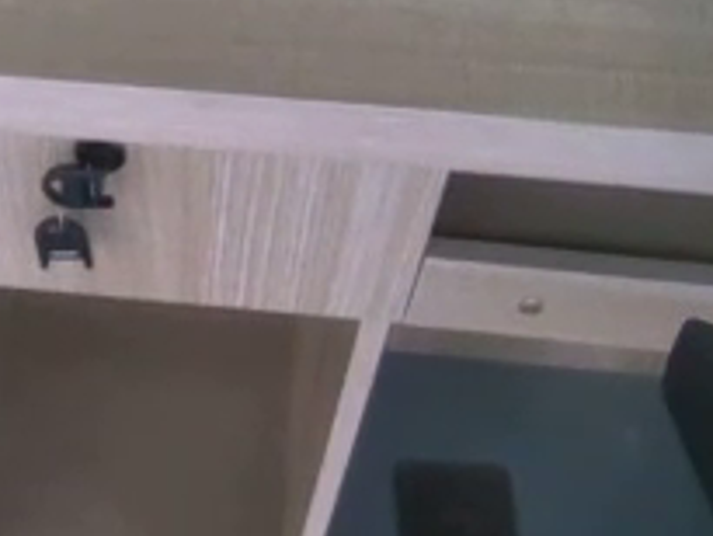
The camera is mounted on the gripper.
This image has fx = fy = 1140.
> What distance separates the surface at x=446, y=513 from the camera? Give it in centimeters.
115.1 cm
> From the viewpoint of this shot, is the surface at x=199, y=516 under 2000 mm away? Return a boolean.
True
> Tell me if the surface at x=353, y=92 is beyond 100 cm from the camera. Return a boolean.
False
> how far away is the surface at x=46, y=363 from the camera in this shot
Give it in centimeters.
101.4 cm
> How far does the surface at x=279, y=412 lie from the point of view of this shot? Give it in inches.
40.8 in
